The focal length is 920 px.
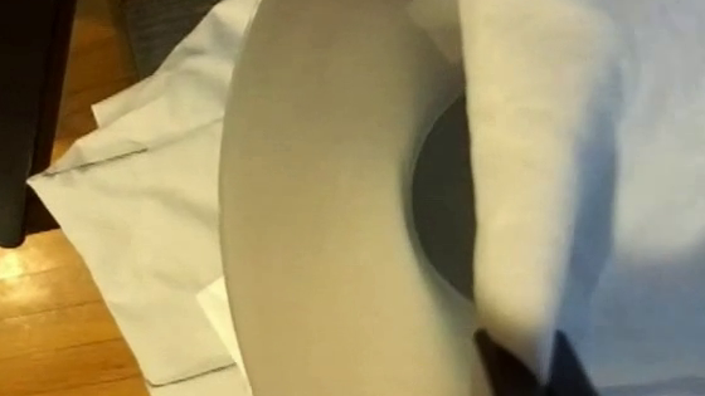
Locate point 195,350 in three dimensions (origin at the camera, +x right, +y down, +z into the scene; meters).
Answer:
(-0.102, 0.100, 0.597)

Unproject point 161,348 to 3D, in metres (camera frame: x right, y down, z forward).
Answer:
(-0.126, 0.100, 0.603)

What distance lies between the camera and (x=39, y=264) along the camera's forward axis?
145.0cm

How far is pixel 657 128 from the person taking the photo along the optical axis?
18.2 cm

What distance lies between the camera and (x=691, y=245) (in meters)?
0.19

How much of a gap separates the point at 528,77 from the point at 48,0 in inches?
32.31

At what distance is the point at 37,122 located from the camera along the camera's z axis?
92.9 cm

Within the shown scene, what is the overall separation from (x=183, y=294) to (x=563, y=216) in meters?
0.45

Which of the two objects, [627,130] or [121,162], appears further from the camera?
[121,162]

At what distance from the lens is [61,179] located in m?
0.59

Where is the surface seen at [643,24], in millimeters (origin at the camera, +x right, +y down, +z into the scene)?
(55, -33, 178)

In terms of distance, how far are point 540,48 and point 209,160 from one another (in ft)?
1.37

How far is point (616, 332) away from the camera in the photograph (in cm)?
18.6

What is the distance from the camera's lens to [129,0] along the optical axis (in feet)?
1.98

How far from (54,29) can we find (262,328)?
2.325 feet

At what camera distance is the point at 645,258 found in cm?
18.5

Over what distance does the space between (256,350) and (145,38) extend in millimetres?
370

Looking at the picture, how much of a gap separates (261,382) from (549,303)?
14.2cm

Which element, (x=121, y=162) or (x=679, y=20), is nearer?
(x=679, y=20)

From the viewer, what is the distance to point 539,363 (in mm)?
150
